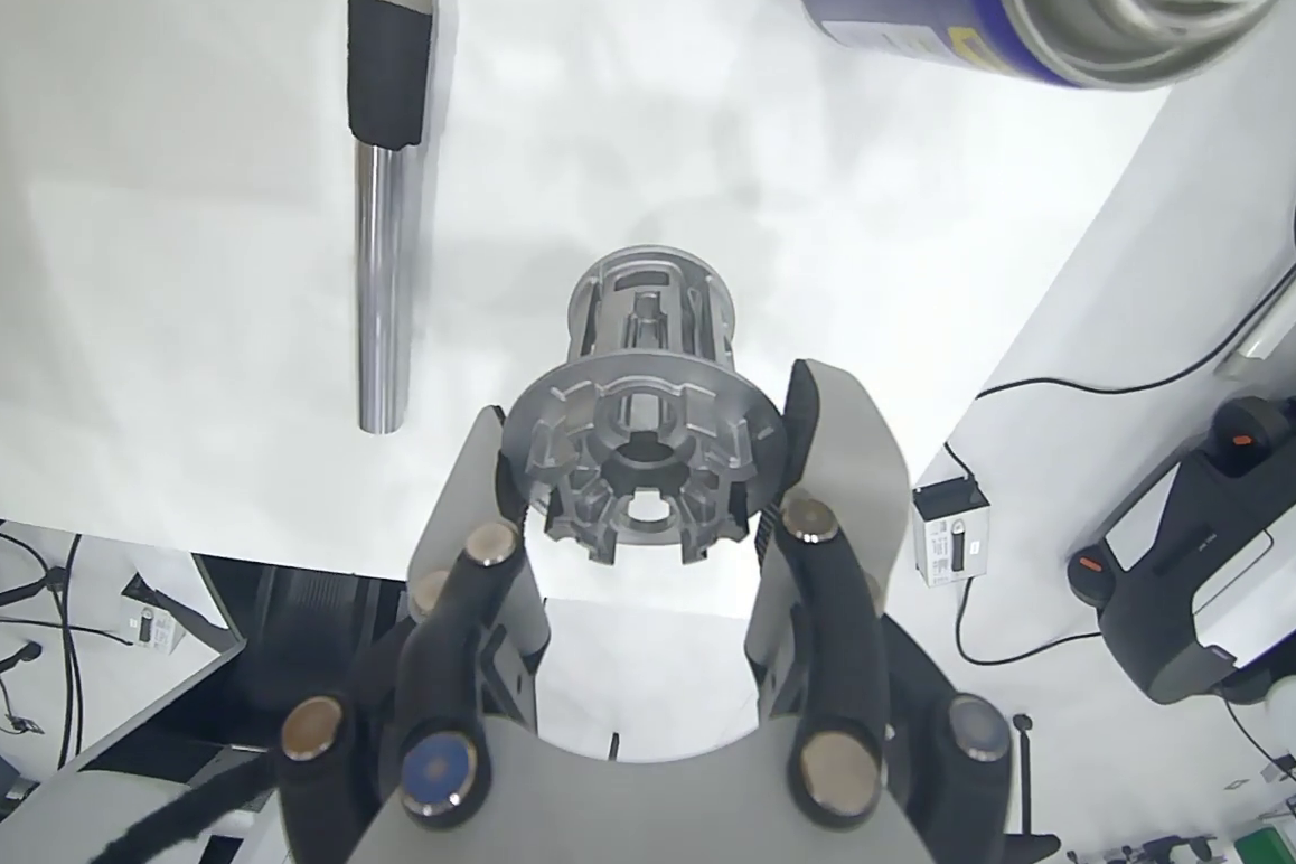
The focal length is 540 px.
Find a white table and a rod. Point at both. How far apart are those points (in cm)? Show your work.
White table: pixel (135, 69), depth: about 13.6 cm
Rod: pixel (383, 125), depth: about 13.5 cm
Difference in the image plane: about 7.8 cm
Depth difference = 13.6 - 13.5 = 0.1 cm
Straight-line distance = sqrt(difference in the image plane^2 + depth difference^2) = sqrt(7.8^2 + 0.1^2) = 7.8 cm
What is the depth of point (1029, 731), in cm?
162.0
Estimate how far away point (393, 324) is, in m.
0.17
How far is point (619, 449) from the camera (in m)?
0.10
